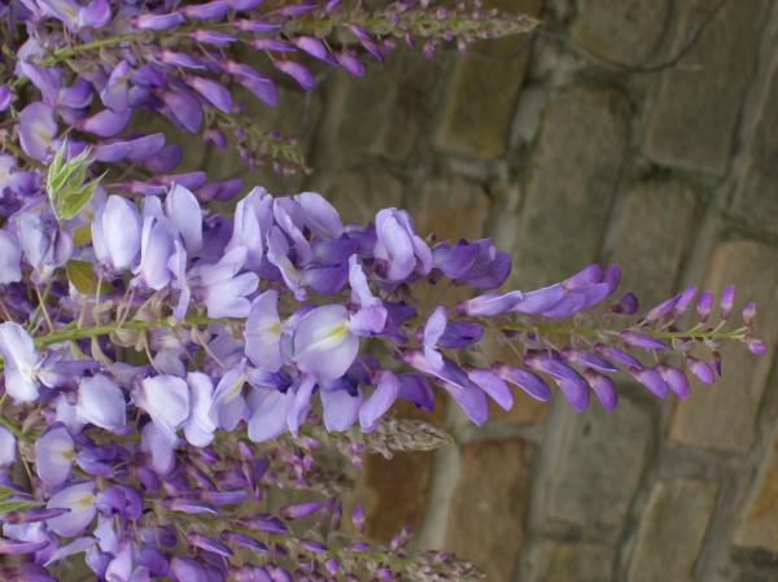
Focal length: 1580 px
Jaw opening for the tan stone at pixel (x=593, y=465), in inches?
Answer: 3.2 in
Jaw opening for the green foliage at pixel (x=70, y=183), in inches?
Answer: 0.8 in
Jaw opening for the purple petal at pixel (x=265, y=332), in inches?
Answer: 0.5 in
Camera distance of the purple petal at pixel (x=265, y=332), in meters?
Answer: 0.572 m
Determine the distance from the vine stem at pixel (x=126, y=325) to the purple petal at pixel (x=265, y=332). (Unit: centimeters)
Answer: 5.3 cm
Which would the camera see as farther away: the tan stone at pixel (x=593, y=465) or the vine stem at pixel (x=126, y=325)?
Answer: the tan stone
